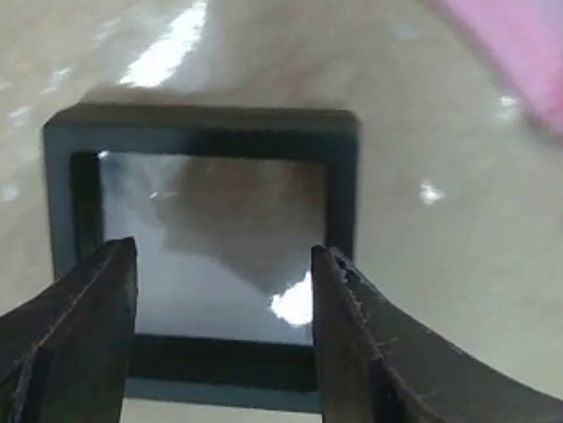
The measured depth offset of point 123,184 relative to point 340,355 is 6.8cm.
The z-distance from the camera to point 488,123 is 16.1cm.
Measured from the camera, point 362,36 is 15.6cm away.
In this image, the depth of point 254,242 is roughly 17.6cm.
